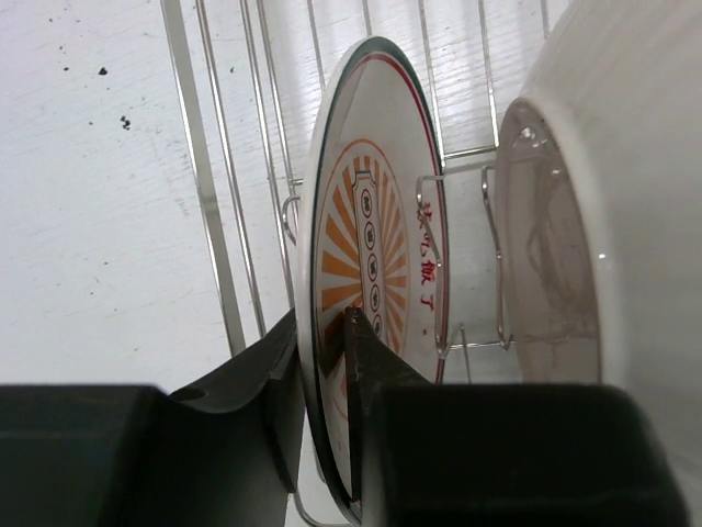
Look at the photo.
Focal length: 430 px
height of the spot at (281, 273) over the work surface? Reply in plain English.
The spot at (281, 273) is 0.0 inches above the work surface.
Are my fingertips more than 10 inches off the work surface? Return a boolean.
false
